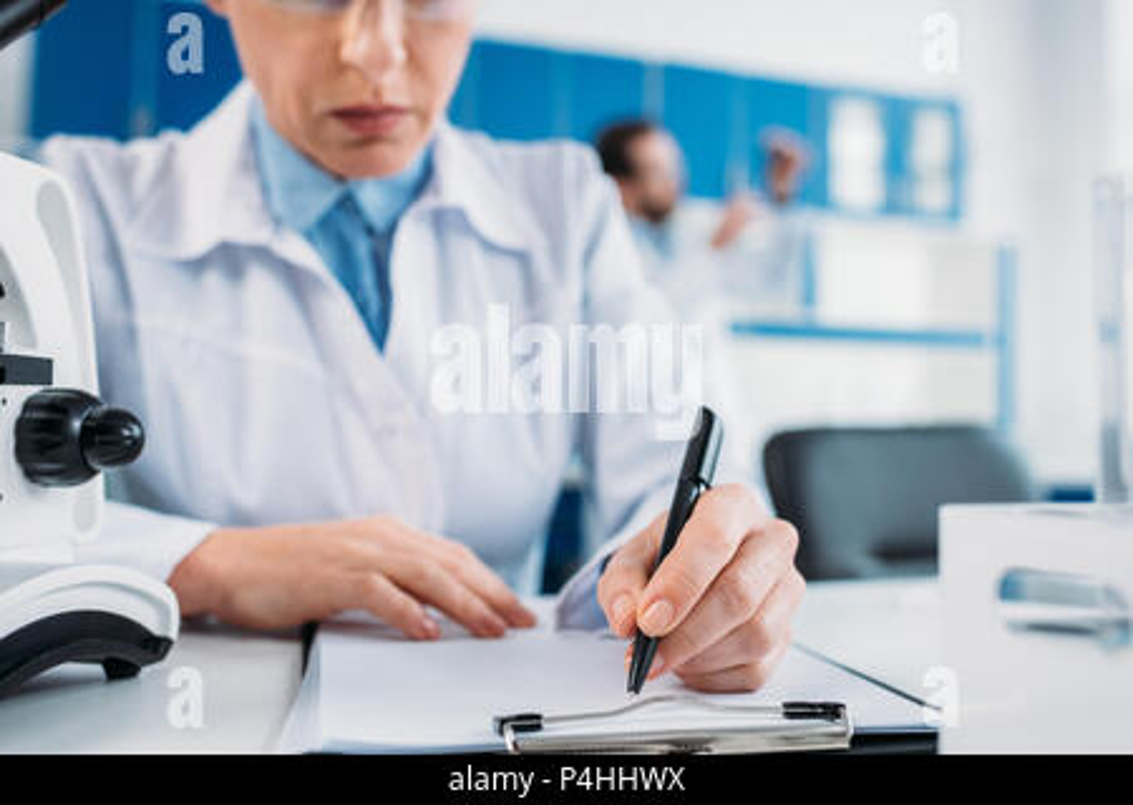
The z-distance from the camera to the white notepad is 629 mm.
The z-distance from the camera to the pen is 608 mm.
